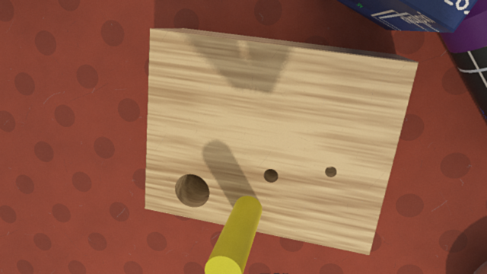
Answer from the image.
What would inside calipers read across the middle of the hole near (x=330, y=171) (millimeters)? About 6 millimetres
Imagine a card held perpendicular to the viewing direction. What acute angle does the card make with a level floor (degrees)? About 20°
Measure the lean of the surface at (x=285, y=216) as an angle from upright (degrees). About 90°
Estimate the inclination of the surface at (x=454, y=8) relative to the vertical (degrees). About 90°
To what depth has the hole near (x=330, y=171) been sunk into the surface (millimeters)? About 6 millimetres
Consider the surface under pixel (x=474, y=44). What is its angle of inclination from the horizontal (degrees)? About 60°
